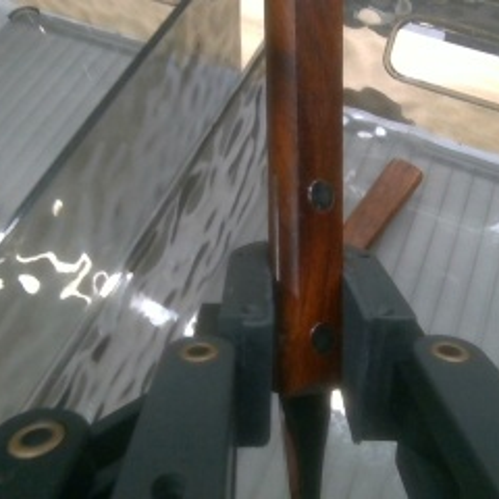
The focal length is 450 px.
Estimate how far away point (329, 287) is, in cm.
8.7
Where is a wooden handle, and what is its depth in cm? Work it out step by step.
Location: (398, 181)
Opposite edges: (366, 193), (394, 214)
Apparent span = sqrt((394 - 366)^2 + (214 - 193)^2) = 35 px
Physical span: about 1.5 cm
Depth = focal length * physical span / apparent span = 450 * 1.5 / 35 = 19.3 cm
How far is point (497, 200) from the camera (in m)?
0.212
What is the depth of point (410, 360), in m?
0.069
